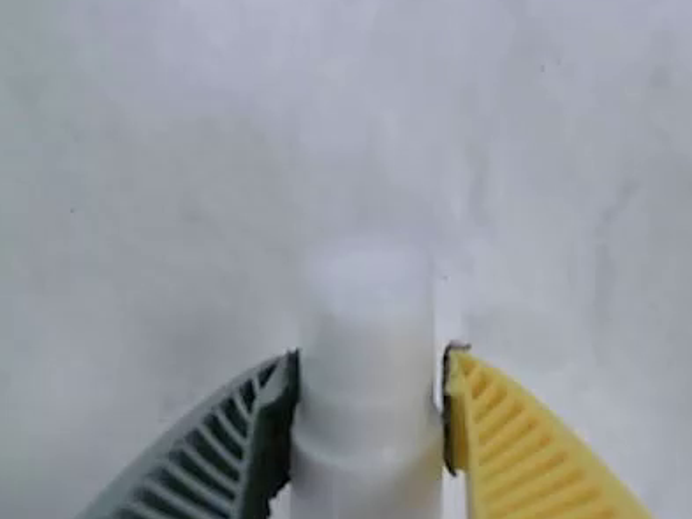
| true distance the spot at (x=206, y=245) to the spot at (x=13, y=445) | 59 mm. |
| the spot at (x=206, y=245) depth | 163 mm. |
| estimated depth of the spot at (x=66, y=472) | 170 mm. |
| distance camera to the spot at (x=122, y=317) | 166 mm. |
